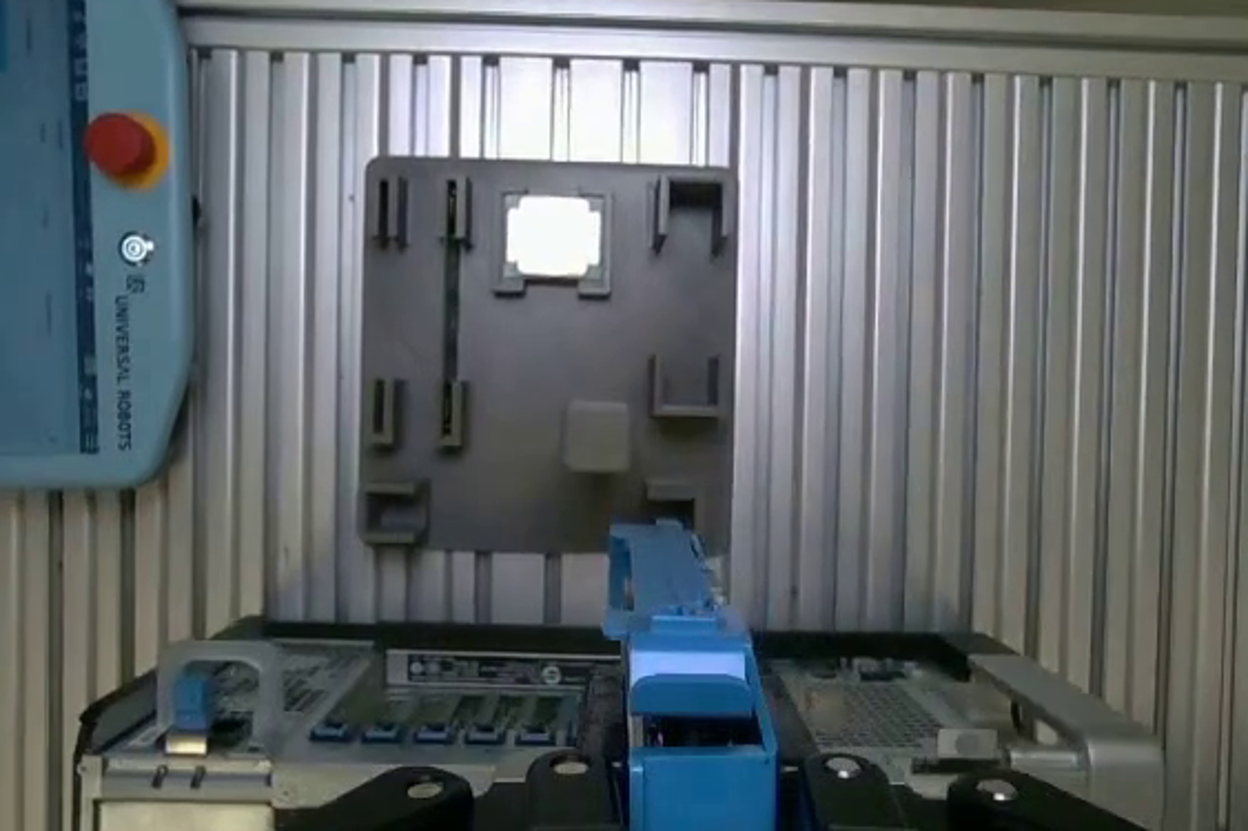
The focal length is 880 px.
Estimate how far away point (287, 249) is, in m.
0.482
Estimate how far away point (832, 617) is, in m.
0.499
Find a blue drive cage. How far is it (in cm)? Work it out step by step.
Location: (701, 727)
Opposite edges: (627, 738), (770, 720)
Span in the image = sqrt((770 - 627)**2 + (738 - 720)**2) = 144 px
Real span ~ 2.0 cm
Depth = focal length * real span / span in the image = 880 * 2.0 / 144 = 12.2 cm
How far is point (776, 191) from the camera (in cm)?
49.3
